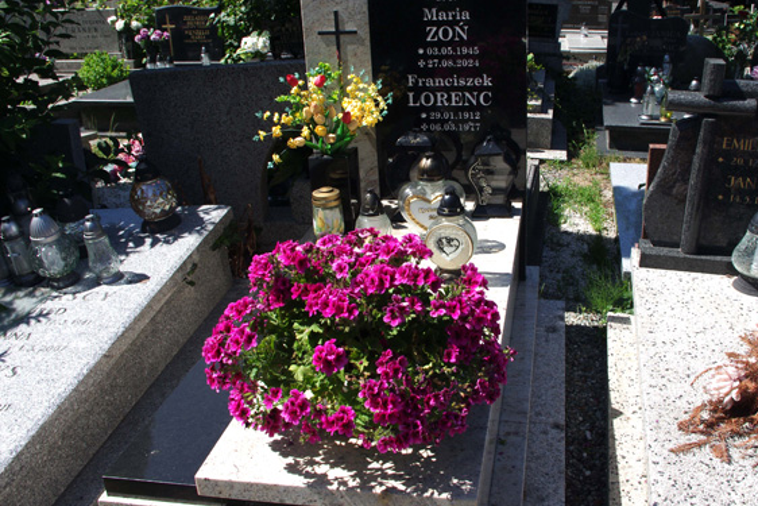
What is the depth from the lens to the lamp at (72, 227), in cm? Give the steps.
Edges: (55, 204), (87, 255)
Physical size across the view ≈ 18.6 cm
Size in pixels = √((87 - 55)² + (255 - 204)²) = 60 px
Focal length ≈ 740 px
Depth = focal length · physical size / size in pixels = 740 · 18.6 / 60 = 229.4 cm
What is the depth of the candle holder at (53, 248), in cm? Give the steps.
Edges: (41, 208), (51, 287)
Physical size across the view ≈ 21.5 cm
Size in pixels = √((51 - 41)² + (287 - 208)²) = 80 px
Depth = focal length · physical size / size in pixels = 740 · 21.5 / 80 = 198.9 cm
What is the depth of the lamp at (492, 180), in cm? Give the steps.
Edges: (492, 133), (492, 217)
Physical size across the view ≈ 32.3 cm
Size in pixels = 217 - 133 = 84 px
Depth = focal length · physical size / size in pixels = 740 · 32.3 / 84 = 284.5 cm
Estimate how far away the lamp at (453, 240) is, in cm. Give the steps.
Edges: (450, 186), (446, 282)
Physical size across the view ≈ 29.6 cm
Size in pixels = √((450 - 446)² + (282 - 186)²) = 96 px
Depth = focal length · physical size / size in pixels = 740 · 29.6 / 96 = 228.2 cm
